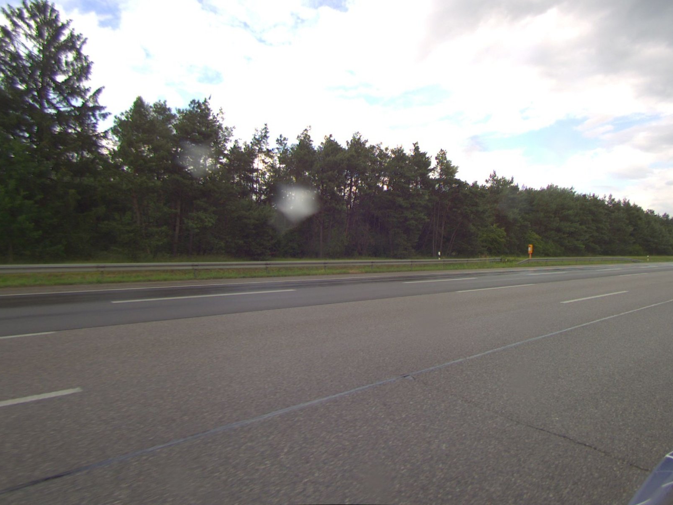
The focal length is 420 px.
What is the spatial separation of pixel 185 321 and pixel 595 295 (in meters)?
12.7

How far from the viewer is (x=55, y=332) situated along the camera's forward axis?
725 cm

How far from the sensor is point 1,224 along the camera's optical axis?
23.1m

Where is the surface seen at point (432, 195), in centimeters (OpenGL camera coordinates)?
(1179, 671, -5105)

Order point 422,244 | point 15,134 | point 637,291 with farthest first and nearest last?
point 422,244
point 15,134
point 637,291

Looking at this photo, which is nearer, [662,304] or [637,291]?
[662,304]

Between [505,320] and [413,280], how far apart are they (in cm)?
1070

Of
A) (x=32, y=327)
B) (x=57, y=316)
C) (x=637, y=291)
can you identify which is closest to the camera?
(x=32, y=327)

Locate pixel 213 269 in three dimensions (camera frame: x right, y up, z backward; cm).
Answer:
(-741, -102, -2540)

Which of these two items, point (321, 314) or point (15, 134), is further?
point (15, 134)

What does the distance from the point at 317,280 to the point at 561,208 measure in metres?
71.9

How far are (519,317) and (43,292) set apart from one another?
13850 millimetres

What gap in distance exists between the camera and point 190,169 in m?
30.4

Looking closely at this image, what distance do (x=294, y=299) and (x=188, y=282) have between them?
765 centimetres

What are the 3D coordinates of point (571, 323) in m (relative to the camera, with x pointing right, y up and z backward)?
(4.72, -1.38, -8.32)

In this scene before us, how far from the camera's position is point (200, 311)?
967 centimetres

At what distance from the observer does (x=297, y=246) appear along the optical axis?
40.9m

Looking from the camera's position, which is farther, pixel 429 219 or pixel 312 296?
pixel 429 219

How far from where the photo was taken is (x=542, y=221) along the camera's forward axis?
250ft

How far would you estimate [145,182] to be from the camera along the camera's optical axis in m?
26.3

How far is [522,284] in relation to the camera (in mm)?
17476

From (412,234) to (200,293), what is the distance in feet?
119

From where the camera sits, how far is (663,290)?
15331 millimetres
